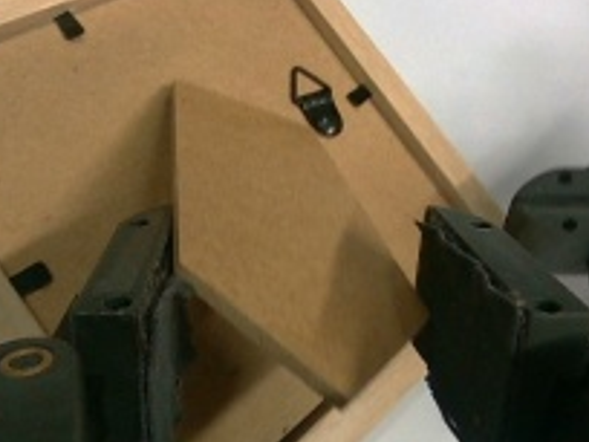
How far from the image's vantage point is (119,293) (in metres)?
0.07

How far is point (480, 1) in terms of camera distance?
248 mm

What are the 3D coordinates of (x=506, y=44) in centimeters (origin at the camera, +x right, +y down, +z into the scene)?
(7.9, -6.6, 24.5)

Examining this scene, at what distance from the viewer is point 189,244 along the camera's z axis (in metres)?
0.08

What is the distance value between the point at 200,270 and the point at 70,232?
51 millimetres

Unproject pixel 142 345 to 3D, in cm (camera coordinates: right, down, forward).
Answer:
(-1.7, 1.4, 7.0)

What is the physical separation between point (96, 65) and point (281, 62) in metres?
0.05

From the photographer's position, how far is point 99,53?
13.5cm

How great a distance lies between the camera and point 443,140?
16.6 cm

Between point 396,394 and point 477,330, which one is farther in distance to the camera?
point 396,394

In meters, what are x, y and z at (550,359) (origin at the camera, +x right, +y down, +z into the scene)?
(0.028, 0.015, 0.071)

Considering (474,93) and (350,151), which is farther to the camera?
(474,93)

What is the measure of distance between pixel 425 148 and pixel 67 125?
0.09 metres

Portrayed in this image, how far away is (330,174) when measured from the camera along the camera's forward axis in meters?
0.13

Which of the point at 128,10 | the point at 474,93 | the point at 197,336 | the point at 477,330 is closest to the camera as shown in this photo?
the point at 477,330

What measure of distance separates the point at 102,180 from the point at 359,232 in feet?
0.17

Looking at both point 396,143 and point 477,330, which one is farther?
point 396,143

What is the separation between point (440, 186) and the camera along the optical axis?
0.16m

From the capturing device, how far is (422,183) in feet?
0.54

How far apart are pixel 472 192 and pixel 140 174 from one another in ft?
0.28

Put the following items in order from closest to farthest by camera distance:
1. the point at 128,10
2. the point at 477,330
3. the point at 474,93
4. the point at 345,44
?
1. the point at 477,330
2. the point at 128,10
3. the point at 345,44
4. the point at 474,93

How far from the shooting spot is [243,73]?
15.1 cm
